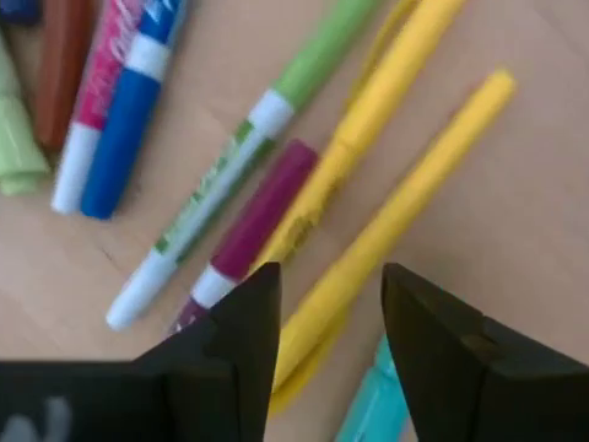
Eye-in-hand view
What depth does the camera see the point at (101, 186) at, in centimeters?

That's 12.5 cm.

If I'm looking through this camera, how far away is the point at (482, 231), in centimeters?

Depth: 12.5 cm.

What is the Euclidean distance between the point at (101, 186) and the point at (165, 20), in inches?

That's roughly 2.1 in.

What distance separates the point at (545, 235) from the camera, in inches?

Looks like 4.9 in.

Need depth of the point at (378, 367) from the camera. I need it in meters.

Its depth is about 0.123 m.

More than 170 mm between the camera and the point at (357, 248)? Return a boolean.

False

